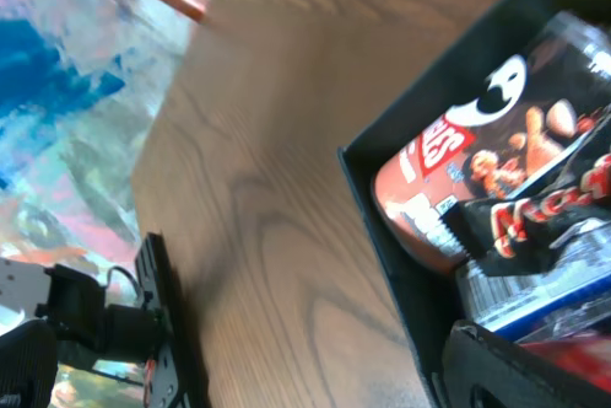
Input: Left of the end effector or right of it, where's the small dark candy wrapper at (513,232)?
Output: right
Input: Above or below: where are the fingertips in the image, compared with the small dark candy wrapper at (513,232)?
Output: below
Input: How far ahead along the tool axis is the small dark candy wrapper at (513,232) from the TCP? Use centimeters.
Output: 4.4 cm
